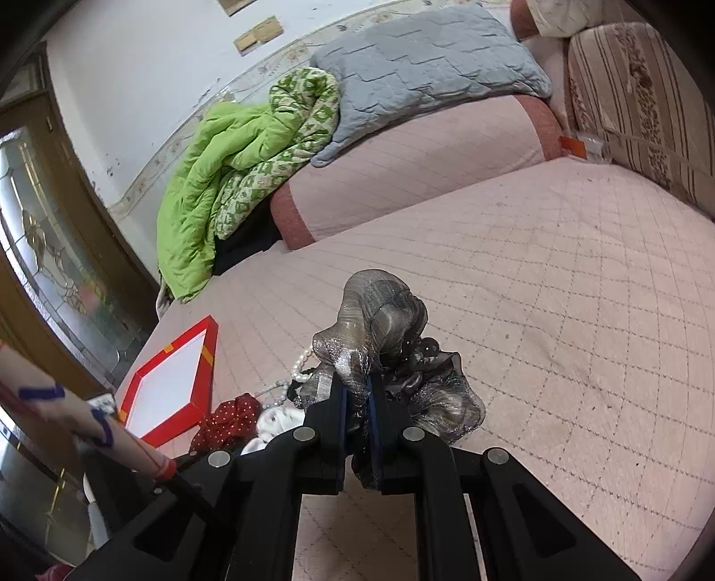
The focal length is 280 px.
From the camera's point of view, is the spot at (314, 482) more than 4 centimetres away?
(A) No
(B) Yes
(B) Yes
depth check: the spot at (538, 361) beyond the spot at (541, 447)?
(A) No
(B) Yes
(B) Yes
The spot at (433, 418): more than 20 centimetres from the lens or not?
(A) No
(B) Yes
(A) No
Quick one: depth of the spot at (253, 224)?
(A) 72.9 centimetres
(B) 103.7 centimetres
(A) 72.9 centimetres
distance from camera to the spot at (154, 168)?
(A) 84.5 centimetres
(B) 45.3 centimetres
(A) 84.5 centimetres
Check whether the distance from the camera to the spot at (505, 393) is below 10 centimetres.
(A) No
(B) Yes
(A) No
